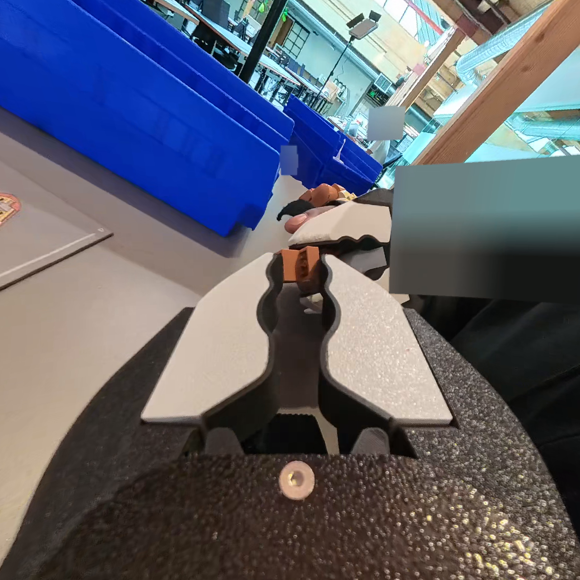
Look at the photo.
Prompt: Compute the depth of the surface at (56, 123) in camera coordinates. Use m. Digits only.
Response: 0.239

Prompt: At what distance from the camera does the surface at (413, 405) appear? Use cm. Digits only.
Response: 6.4

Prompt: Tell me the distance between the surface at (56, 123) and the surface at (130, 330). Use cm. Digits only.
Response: 19.7

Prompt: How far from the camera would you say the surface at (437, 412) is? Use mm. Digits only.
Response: 63

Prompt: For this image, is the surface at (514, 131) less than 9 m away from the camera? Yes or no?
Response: Yes.

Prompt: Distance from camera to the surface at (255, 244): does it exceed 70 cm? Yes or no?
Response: No.

